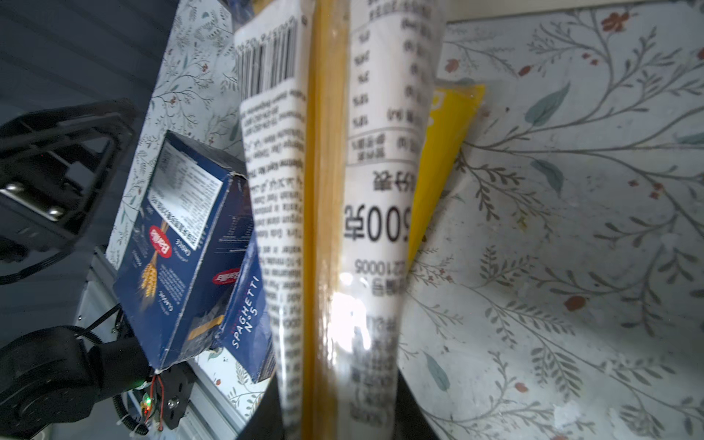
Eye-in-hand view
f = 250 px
farther from viewpoint the surface at (75, 392) vs the surface at (502, 182) ... the surface at (75, 392)
farther from viewpoint the surface at (104, 304) vs the surface at (190, 125) ... the surface at (104, 304)
farther from viewpoint the surface at (563, 151) vs the surface at (213, 325) ... the surface at (213, 325)
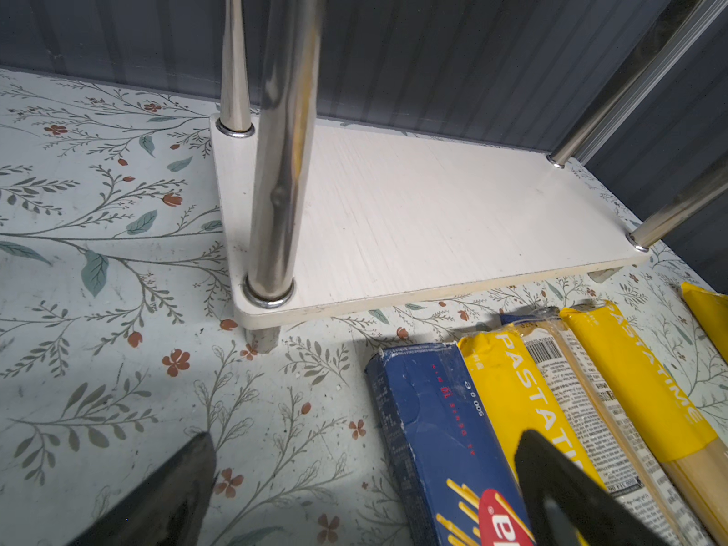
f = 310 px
farther from viewpoint the surface at (124, 515) vs the surface at (118, 435) ... the surface at (118, 435)
farther from viewpoint the surface at (602, 522) vs the surface at (510, 44) ... the surface at (510, 44)
farther from viewpoint the surface at (220, 520) vs the surface at (12, 224) ... the surface at (12, 224)
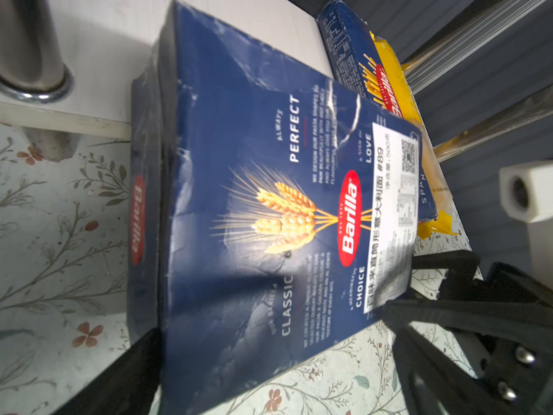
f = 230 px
farther from viewpoint the surface at (202, 39) vs the surface at (291, 261) ... the surface at (291, 261)
farther from viewpoint the surface at (464, 252) vs the surface at (6, 47) ... the surface at (464, 252)
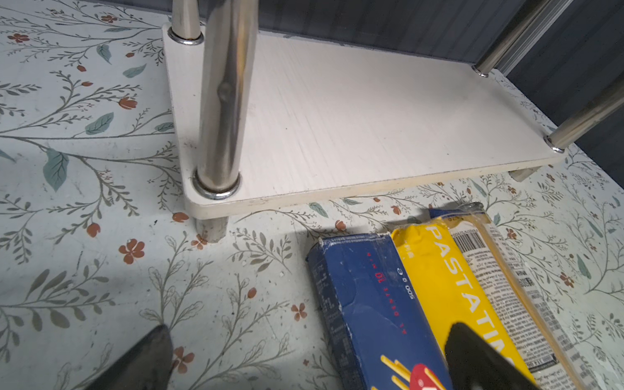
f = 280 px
farther from viewpoint the surface at (18, 179) vs the surface at (467, 47) ... the surface at (467, 47)
farther from viewpoint the surface at (411, 196) vs the surface at (542, 179) ... the surface at (542, 179)
